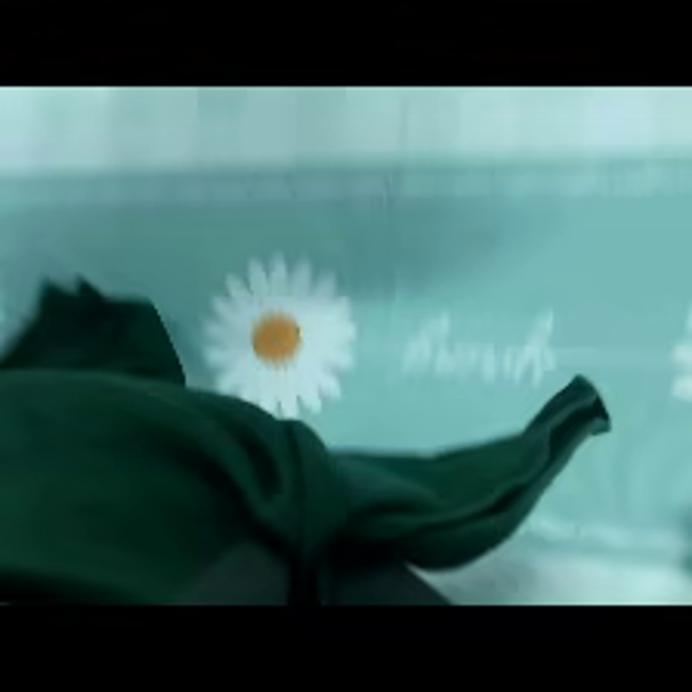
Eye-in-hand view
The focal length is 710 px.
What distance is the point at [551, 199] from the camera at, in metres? about 0.450 m
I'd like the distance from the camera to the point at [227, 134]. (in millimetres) about 517 mm
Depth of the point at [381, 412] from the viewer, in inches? about 19.3 in
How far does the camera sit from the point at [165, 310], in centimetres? about 52.8 cm
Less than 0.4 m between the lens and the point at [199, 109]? nope
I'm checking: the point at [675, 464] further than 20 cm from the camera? yep
